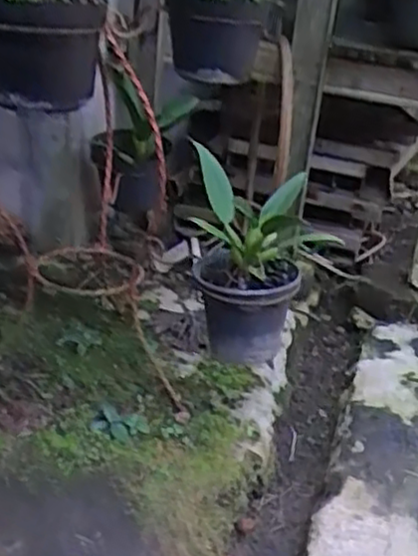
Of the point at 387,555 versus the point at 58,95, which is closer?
the point at 58,95

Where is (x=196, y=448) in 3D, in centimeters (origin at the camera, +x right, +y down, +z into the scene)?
(-2.2, 28.9, 120.3)

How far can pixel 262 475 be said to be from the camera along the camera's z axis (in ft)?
4.014

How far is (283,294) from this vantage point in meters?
1.056

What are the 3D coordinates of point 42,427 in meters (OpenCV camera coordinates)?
(-0.284, 0.258, 1.241)

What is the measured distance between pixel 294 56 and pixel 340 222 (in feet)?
1.603

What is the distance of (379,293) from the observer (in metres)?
1.712

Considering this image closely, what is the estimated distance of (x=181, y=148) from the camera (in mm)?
1823

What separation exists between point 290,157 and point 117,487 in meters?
0.975

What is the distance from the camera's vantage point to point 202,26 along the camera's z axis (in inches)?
50.26

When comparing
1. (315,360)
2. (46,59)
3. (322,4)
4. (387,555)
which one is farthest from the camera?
(315,360)

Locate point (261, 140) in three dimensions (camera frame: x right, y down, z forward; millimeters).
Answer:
(132, -329, 1834)

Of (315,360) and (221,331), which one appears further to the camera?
(315,360)

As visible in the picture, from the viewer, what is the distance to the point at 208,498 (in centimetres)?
111.4

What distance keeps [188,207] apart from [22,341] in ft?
1.972

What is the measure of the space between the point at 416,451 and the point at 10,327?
2.792ft

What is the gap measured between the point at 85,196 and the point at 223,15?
1.883 ft

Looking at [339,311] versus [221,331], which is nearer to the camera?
[221,331]

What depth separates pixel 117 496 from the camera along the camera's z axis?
110.1 cm

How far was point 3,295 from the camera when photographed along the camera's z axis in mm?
1621

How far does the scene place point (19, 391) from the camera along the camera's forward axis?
1327 millimetres

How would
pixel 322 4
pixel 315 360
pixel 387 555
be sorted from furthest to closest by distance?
pixel 315 360 → pixel 322 4 → pixel 387 555

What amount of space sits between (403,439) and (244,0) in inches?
30.23
